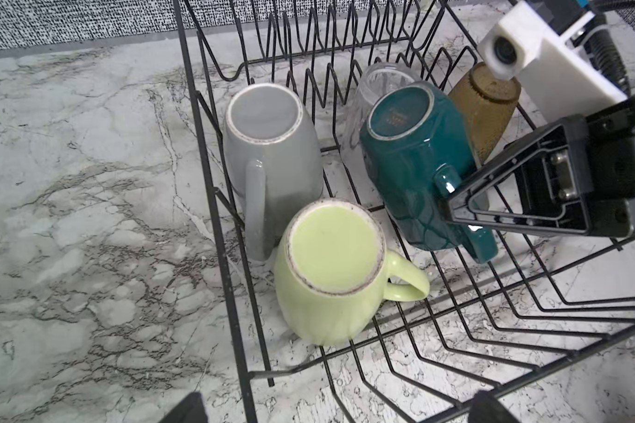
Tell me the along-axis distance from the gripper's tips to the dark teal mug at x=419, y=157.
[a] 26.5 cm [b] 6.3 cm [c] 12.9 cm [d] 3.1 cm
c
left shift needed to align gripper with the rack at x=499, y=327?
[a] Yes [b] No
b
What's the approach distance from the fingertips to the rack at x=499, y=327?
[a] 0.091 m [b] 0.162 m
b
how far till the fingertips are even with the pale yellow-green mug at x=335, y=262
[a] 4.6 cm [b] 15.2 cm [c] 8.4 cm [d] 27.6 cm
c
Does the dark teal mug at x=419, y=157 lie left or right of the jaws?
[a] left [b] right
b
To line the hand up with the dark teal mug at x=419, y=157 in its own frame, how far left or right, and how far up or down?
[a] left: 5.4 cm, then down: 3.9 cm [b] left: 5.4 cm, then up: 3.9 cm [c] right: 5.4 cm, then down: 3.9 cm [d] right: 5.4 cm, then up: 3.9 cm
d
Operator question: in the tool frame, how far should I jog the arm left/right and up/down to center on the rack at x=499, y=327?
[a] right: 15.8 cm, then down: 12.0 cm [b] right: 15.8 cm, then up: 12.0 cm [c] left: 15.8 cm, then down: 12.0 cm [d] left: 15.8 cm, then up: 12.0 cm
a
